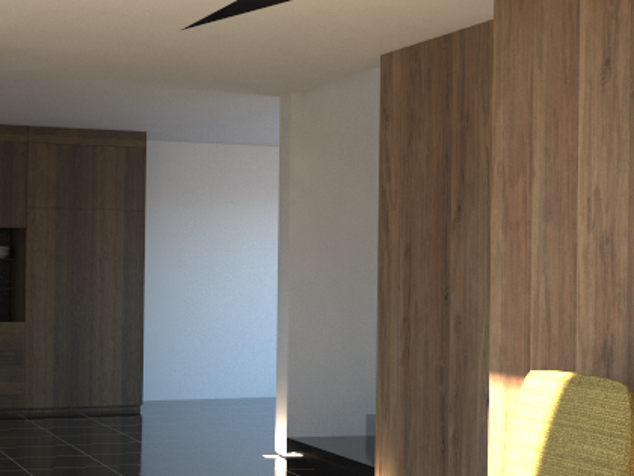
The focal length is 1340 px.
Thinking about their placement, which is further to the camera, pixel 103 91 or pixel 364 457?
pixel 103 91

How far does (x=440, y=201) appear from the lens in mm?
7315

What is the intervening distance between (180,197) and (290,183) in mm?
4269

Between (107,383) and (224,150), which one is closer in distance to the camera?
(107,383)

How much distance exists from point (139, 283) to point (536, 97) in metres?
8.44

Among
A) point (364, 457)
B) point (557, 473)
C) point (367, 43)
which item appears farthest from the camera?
point (364, 457)

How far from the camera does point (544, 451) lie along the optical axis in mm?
4249

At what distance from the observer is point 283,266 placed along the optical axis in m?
10.0

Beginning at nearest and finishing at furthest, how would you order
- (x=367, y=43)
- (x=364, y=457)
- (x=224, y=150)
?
(x=367, y=43) → (x=364, y=457) → (x=224, y=150)

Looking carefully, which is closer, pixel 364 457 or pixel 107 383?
pixel 364 457

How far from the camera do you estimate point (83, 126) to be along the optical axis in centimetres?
1250

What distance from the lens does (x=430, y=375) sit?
24.2 ft

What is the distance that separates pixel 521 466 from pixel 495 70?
1626mm

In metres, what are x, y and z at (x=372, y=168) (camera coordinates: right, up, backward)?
(0.41, 0.52, -10.08)

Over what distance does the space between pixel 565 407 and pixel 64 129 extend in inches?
360

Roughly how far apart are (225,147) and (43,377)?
324cm

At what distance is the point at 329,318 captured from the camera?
9.98m

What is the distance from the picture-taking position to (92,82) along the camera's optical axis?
9432 millimetres

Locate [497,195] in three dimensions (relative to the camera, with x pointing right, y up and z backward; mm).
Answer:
(696, 163, -5166)

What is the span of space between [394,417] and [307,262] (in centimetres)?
240

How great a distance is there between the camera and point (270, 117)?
11.5 metres

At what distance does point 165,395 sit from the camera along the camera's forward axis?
1392 cm

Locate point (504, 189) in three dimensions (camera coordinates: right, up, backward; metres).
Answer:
(0.72, 0.18, -5.11)
